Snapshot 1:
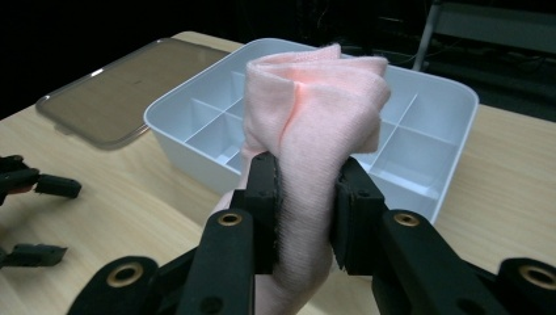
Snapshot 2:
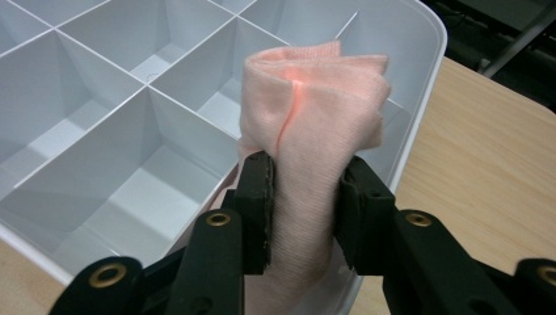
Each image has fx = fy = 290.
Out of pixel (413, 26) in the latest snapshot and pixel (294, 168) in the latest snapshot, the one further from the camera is pixel (413, 26) in the latest snapshot.
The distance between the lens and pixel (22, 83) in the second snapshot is 15 cm.
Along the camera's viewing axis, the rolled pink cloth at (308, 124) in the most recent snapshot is 9 cm out.
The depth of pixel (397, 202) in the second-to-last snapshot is 27 cm.
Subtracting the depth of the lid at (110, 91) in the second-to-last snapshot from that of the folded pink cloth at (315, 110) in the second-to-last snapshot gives -42 cm.
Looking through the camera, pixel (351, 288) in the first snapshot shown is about 25 cm away.
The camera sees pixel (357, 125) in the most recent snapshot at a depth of 8 cm.
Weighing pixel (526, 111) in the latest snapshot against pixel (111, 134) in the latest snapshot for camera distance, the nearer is pixel (111, 134) in the latest snapshot.
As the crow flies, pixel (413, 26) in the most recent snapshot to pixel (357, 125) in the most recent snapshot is 16 cm.
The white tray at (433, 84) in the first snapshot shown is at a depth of 34 cm.
